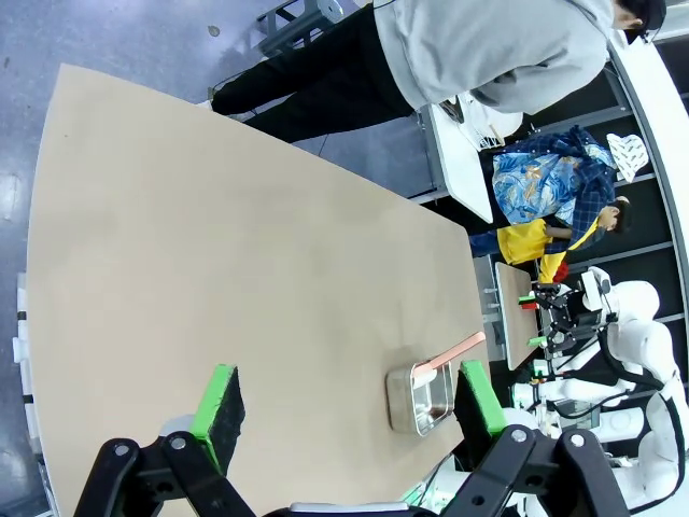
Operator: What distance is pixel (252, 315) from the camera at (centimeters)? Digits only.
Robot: 44.1
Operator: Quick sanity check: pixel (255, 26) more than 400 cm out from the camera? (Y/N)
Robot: N
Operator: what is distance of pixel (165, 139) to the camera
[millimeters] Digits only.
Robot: 383
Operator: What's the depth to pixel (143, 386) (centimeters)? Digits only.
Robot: 31.3
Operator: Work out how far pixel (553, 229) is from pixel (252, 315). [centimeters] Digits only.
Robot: 192.9
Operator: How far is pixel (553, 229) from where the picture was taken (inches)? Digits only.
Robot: 74.8
